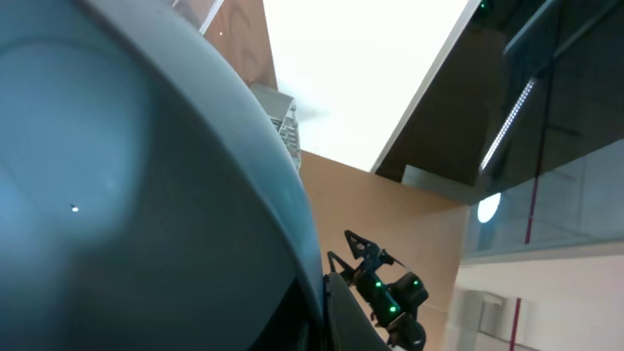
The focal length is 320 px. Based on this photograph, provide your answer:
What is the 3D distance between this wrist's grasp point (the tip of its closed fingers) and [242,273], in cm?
3.7

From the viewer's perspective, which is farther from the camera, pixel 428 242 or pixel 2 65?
pixel 428 242

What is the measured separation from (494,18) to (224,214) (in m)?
2.641

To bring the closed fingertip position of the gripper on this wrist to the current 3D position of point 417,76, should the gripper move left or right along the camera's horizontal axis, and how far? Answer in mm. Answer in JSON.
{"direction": "right", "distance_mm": 227}

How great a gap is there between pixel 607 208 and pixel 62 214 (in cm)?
264.7

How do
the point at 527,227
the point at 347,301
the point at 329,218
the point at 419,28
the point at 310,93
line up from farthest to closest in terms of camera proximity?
1. the point at 527,227
2. the point at 329,218
3. the point at 310,93
4. the point at 419,28
5. the point at 347,301

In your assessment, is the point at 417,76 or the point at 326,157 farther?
the point at 326,157

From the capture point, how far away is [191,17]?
0.900ft

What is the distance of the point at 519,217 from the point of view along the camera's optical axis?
2.775 metres

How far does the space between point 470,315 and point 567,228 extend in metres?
1.565

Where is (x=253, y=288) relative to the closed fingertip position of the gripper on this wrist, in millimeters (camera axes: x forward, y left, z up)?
(26, 23, -9)

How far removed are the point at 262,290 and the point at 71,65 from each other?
0.330 ft

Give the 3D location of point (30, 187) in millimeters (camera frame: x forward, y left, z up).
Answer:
(126, 114, -5)

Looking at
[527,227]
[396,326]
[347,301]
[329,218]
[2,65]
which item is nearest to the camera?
[347,301]

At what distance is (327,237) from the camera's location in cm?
119.4

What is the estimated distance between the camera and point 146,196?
122 millimetres

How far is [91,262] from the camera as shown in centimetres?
13.4

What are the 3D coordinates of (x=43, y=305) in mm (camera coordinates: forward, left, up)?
(136, 117, -56)

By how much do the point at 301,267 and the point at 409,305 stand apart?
71.7cm

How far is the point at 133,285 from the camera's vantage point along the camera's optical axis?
133 mm

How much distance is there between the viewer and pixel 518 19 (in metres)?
2.171

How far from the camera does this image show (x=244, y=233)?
0.115m

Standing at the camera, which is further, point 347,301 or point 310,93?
point 310,93

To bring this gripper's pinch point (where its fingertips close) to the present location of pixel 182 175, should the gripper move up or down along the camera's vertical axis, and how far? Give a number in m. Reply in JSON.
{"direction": "up", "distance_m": 0.034}

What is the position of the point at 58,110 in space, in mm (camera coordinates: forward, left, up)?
(110, 90, 23)

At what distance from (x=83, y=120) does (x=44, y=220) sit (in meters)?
0.053

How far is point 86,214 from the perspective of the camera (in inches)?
5.10
